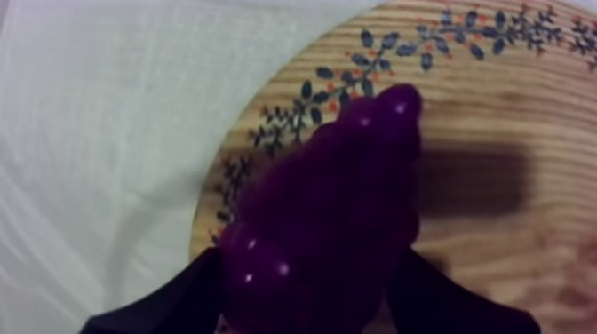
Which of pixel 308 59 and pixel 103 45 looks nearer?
pixel 308 59

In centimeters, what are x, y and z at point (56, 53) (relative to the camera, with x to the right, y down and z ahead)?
(-20.0, -9.6, 22.0)

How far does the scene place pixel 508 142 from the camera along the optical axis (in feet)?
0.444

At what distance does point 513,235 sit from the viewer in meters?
0.143

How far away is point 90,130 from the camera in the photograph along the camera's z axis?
21.9cm

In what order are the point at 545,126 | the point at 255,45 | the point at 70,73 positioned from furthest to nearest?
the point at 70,73 > the point at 255,45 > the point at 545,126

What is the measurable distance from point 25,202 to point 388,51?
0.349 m

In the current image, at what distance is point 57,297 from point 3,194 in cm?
12.7

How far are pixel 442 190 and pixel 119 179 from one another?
20.3 centimetres

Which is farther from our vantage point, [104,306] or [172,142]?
[104,306]

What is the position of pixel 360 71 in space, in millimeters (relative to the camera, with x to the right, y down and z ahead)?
(27, -44, 147)

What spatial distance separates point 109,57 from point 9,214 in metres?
0.240

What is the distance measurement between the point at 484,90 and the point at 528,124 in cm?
2.7

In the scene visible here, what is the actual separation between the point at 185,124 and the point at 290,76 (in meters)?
0.073

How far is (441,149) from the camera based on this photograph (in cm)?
14.5

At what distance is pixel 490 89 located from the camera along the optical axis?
133 millimetres

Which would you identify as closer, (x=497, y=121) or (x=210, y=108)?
(x=497, y=121)

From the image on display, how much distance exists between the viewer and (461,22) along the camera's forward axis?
0.130m

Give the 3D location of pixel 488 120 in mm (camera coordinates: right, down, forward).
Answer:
(85, -22, 136)

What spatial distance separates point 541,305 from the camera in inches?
5.66

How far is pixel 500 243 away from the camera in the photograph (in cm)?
14.6

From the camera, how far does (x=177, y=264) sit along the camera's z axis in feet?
0.700

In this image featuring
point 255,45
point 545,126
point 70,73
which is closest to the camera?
point 545,126
